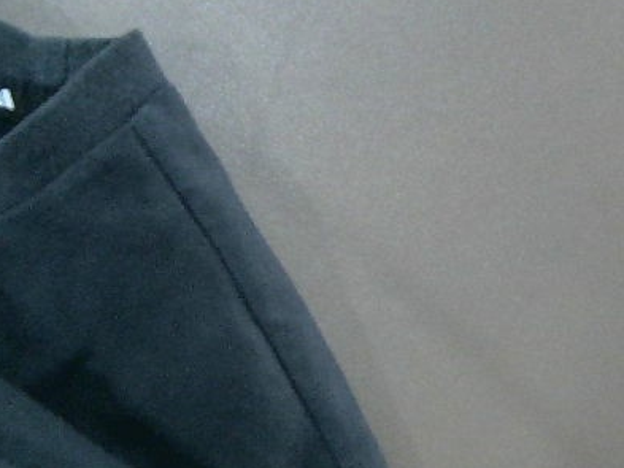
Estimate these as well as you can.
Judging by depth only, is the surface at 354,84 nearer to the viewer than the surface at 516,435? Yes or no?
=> No
